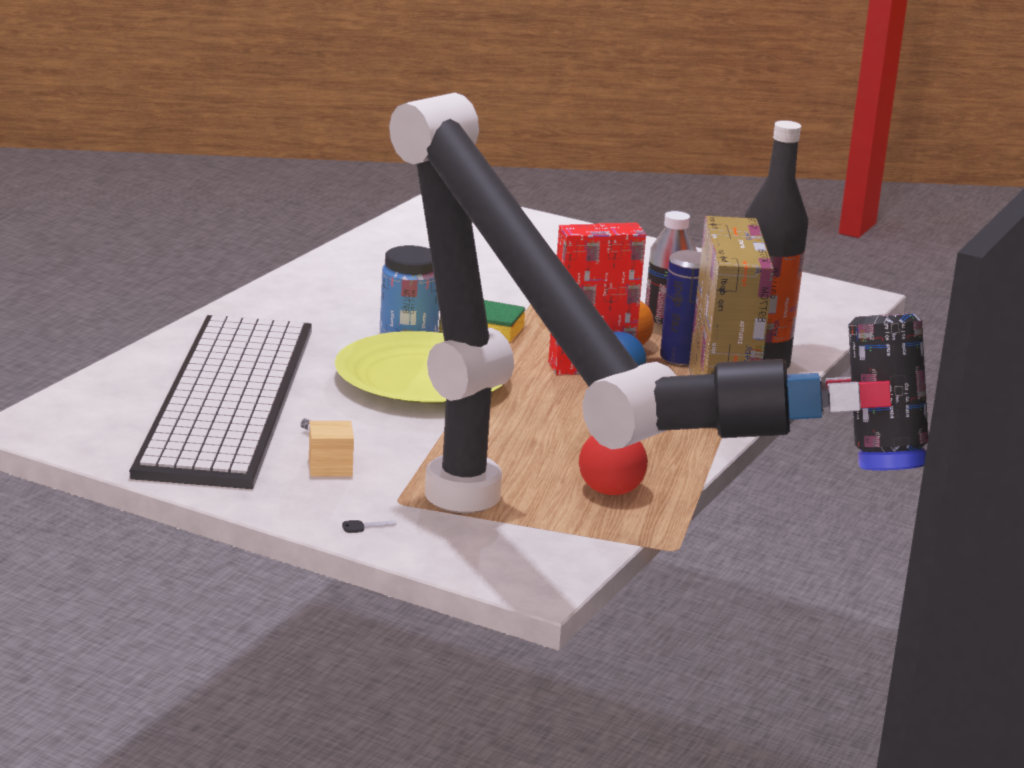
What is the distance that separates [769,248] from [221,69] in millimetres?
3059

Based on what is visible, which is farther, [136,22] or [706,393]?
[136,22]

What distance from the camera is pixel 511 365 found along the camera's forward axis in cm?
217.3

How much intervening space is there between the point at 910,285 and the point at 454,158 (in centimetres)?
299.2

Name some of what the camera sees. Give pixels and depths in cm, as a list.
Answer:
- can [680, 307]: 256.0 cm
- jar [903, 368]: 177.0 cm

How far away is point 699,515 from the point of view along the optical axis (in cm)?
375.6

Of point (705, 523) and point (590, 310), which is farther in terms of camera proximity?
point (705, 523)

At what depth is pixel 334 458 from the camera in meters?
2.25

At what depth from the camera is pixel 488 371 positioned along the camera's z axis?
2151 millimetres

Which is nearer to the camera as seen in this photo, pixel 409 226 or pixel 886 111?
pixel 409 226

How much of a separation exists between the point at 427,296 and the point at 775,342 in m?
0.42

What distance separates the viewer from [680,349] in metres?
2.58

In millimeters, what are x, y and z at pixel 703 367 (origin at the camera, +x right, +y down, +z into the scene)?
(219, -19, 2441)

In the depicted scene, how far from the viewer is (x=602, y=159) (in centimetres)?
550.8

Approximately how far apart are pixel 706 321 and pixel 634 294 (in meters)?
0.12

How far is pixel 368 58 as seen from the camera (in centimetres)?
535.6

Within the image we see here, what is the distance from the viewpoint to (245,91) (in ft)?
17.61

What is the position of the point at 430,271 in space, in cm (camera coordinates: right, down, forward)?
(-9.8, -13.5, 257.5)
